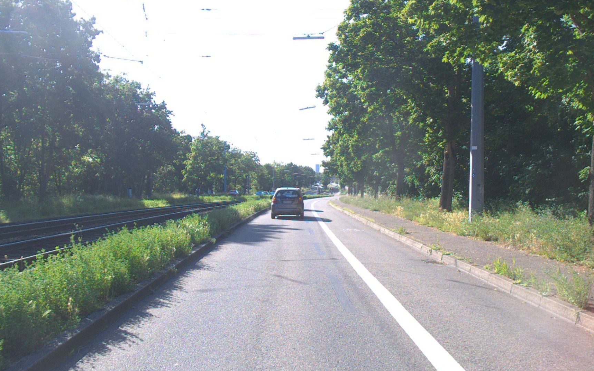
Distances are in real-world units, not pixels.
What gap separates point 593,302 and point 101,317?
5.98m

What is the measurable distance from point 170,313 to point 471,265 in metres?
6.42

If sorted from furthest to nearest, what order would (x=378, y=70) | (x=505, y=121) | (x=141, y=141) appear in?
(x=141, y=141)
(x=505, y=121)
(x=378, y=70)

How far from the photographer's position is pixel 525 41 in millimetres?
9634

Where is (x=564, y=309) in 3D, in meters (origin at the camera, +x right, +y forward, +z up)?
(3.46, 7.19, -1.53)

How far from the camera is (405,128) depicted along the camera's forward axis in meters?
35.4

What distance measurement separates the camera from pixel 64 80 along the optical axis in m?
36.0

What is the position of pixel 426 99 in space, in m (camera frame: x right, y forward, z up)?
(5.27, 22.77, 3.36)

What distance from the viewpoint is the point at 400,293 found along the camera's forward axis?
824 cm

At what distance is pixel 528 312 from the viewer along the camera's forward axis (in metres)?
7.22

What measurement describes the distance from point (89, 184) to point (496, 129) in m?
51.7

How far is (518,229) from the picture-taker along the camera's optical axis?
1381cm

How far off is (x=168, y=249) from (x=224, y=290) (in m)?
2.51

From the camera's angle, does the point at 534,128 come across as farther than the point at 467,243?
Yes

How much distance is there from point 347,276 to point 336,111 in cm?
2569

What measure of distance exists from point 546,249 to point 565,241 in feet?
1.58

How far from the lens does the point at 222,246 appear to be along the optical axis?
14.3 metres

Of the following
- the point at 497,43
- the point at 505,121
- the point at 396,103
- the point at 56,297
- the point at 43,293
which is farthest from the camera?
the point at 505,121

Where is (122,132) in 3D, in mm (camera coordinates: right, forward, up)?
(-17015, 54653, 4921)

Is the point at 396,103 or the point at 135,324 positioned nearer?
the point at 135,324

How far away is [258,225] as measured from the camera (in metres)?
22.7

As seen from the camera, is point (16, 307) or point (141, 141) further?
point (141, 141)

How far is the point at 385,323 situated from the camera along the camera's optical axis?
6267 millimetres
